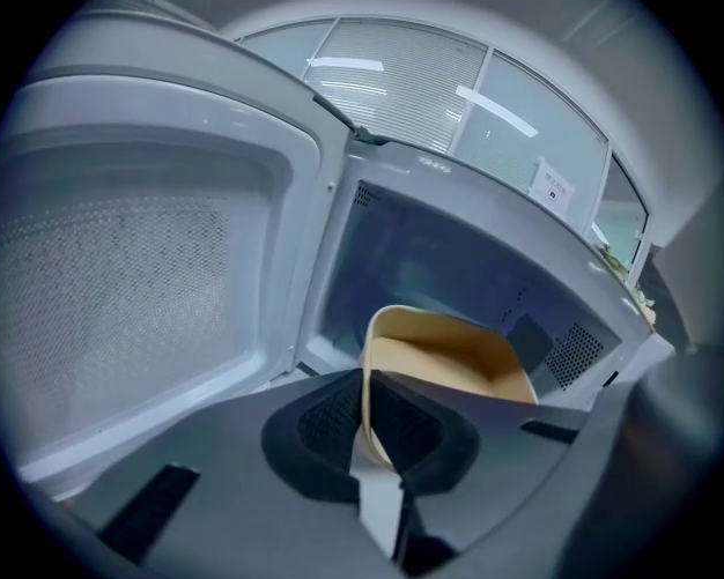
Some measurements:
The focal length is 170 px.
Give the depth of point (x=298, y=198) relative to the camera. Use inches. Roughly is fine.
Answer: 4 in
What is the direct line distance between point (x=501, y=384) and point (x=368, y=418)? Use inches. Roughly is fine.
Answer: 6 in
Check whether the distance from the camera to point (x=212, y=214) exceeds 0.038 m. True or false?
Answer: true
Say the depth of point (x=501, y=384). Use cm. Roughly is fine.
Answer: 14 cm
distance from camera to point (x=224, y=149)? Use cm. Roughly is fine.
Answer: 5 cm
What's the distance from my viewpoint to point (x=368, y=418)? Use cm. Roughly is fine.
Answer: 9 cm
